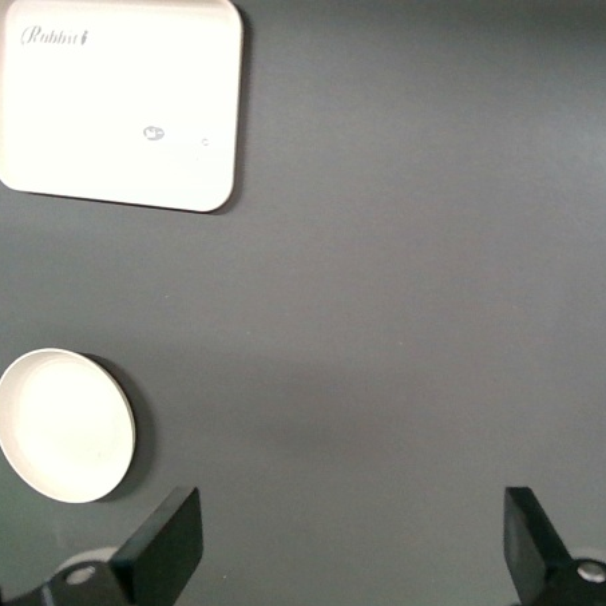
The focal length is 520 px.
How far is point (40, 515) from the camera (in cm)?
69.4
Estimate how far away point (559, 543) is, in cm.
11.6
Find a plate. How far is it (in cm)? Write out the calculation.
Location: (62, 415)
Edge pixels: (7, 368), (119, 481)
Apparent size = √((119 - 7)² + (481 - 368)²) = 159 px
Real size ≈ 19.9 cm
Distance = focal length × real size / apparent size = 520 × 19.9 / 159 = 65.1 cm
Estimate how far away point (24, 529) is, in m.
0.702
